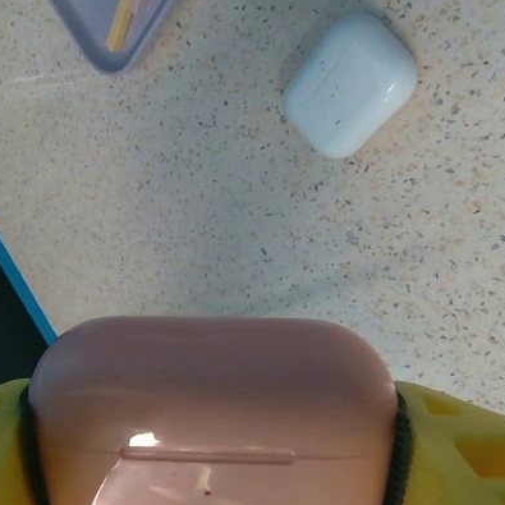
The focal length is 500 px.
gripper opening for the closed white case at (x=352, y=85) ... 58 mm.
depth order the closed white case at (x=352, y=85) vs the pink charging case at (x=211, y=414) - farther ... The closed white case.
